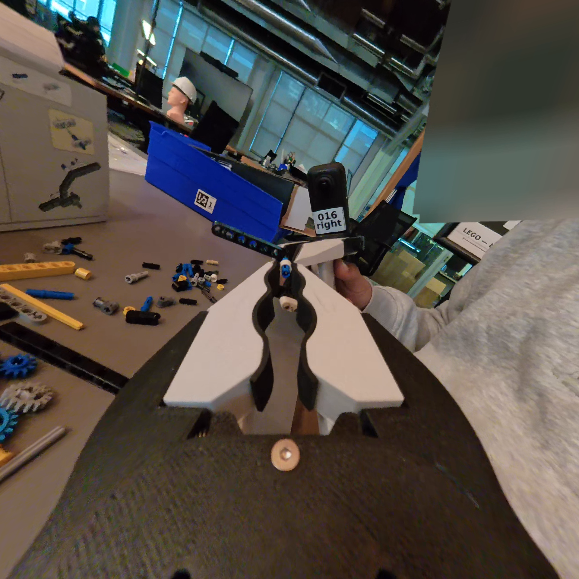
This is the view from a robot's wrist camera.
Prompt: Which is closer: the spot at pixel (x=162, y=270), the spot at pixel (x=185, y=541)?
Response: Of the spot at pixel (x=162, y=270) and the spot at pixel (x=185, y=541), the shallower in depth is the spot at pixel (x=185, y=541).

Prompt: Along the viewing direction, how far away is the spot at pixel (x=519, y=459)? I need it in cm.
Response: In this image, the depth of the spot at pixel (x=519, y=459) is roughly 14.9 cm.

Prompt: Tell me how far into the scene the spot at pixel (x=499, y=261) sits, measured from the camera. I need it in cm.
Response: The distance between the camera and the spot at pixel (x=499, y=261) comes out to 28.6 cm.

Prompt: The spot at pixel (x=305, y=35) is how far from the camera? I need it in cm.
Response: The spot at pixel (x=305, y=35) appears at a camera distance of 399.6 cm.

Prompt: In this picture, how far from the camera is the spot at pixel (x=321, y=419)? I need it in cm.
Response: The scene depth at the spot at pixel (x=321, y=419) is 20.4 cm.

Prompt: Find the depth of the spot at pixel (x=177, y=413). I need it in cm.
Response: Seen from the camera, the spot at pixel (x=177, y=413) lies at a depth of 6.2 cm.

